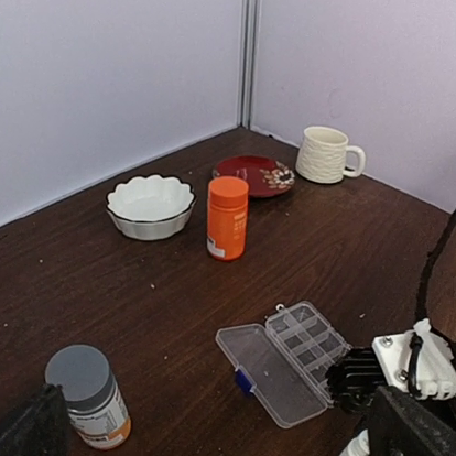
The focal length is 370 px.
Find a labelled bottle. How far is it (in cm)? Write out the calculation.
Location: (226, 190)
Edge pixels: (225, 260), (229, 176)
Apparent size = sqrt((229 - 225)^2 + (260 - 176)^2) = 84 px
Actual size ≈ 11.6 cm
Distance from the camera = focal length * actual size / apparent size = 370 * 11.6 / 84 = 51.1 cm
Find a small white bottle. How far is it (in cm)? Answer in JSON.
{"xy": [79, 369], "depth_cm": 25.2}
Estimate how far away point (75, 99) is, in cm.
61.3
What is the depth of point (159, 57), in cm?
71.0
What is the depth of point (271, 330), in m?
0.404
